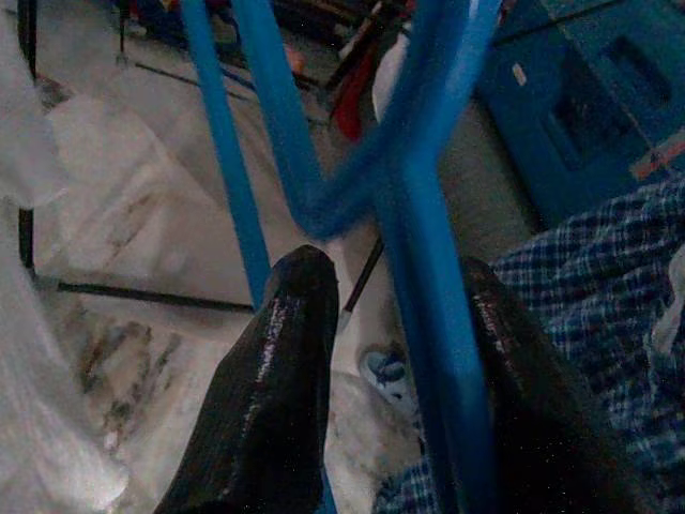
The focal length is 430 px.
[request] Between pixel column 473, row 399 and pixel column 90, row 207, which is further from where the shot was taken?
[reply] pixel column 90, row 207
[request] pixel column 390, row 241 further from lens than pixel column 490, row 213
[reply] No.
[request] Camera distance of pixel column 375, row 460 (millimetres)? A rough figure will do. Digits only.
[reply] 760
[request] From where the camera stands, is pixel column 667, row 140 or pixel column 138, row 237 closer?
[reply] pixel column 667, row 140
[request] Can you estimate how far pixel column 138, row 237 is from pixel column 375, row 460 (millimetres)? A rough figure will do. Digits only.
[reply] 594
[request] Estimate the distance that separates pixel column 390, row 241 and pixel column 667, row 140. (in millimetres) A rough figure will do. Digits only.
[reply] 564
